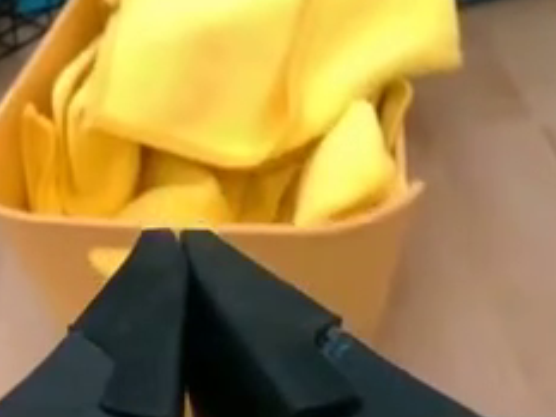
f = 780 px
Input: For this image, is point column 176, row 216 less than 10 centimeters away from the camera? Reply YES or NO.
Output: NO
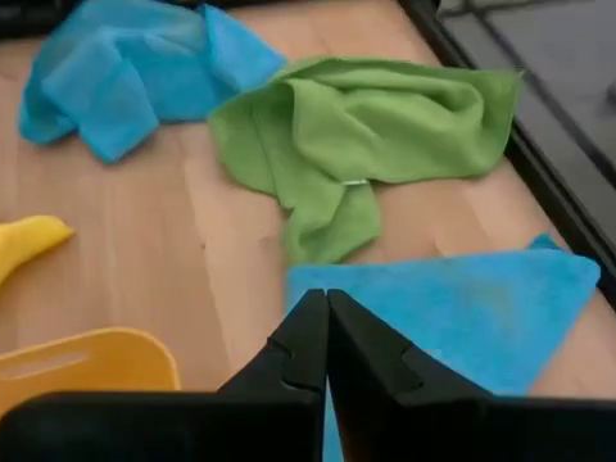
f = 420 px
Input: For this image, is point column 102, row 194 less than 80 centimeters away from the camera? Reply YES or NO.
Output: YES
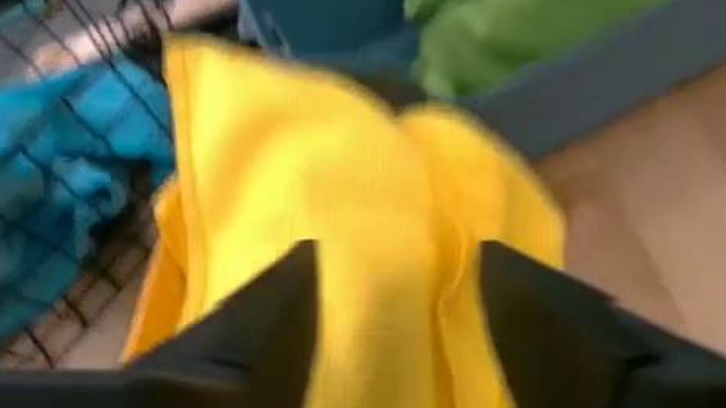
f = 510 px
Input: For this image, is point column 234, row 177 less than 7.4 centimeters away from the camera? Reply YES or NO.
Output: NO
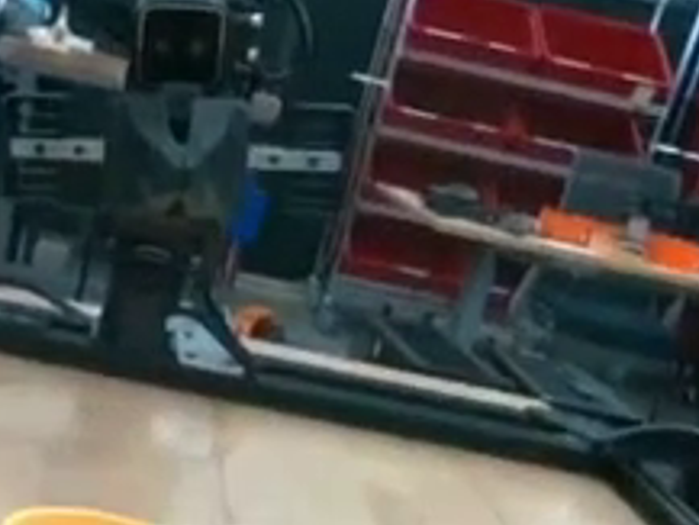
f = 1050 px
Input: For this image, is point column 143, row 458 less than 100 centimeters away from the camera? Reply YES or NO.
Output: YES
